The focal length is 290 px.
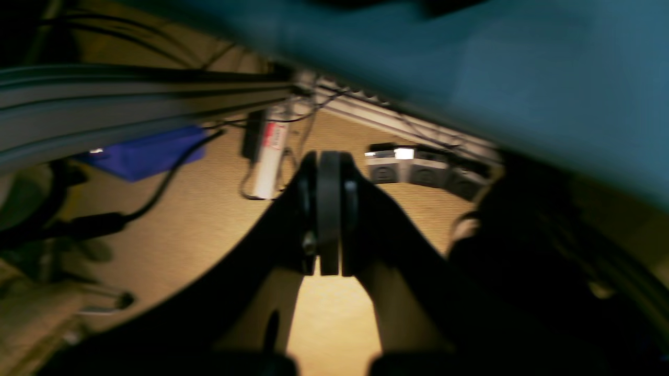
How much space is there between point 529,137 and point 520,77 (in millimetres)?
31

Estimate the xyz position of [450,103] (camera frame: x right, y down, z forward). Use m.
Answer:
(0.059, -0.044, 0.147)

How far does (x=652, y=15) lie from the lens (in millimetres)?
122

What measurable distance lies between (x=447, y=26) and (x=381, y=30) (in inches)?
1.20

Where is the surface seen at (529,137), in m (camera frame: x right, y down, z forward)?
(0.101, -0.026, 0.148)

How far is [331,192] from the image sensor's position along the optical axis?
3.56 inches

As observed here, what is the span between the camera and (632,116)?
138 mm

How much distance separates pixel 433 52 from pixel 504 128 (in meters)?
0.054

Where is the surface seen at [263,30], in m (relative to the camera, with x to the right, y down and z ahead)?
(-0.037, -0.082, 0.148)

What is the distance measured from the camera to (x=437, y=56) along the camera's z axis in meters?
0.140

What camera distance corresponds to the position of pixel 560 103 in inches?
5.51

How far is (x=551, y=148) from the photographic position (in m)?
0.149

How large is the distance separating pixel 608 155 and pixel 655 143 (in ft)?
0.069

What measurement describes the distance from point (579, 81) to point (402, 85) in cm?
8.3

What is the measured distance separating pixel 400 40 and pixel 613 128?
0.115 metres

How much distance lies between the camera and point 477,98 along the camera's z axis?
0.144m

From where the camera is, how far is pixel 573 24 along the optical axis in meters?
0.128

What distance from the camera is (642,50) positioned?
12.7 centimetres
